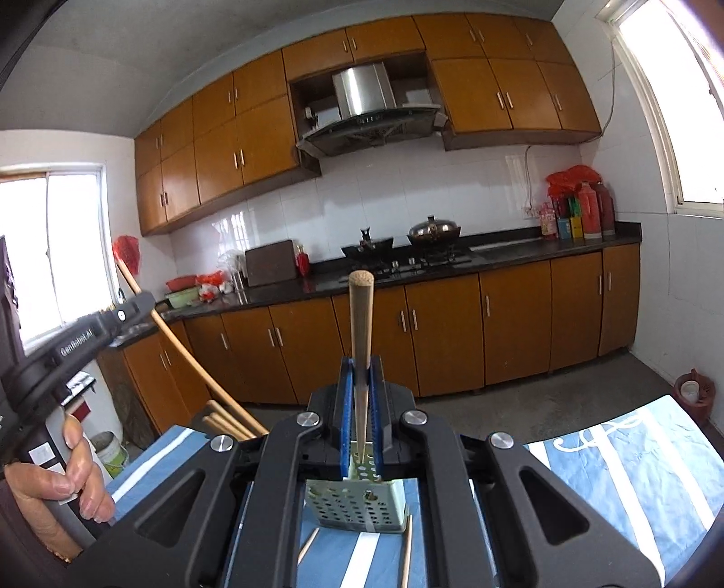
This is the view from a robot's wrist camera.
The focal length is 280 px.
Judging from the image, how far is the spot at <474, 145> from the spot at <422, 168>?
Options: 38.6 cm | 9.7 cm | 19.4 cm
38.6 cm
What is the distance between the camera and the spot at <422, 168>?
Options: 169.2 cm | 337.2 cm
169.2 cm
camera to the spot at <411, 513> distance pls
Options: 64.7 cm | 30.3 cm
30.3 cm
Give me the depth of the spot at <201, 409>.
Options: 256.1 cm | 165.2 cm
165.2 cm
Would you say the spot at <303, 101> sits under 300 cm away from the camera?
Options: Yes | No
Yes
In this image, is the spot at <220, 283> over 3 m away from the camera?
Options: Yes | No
No
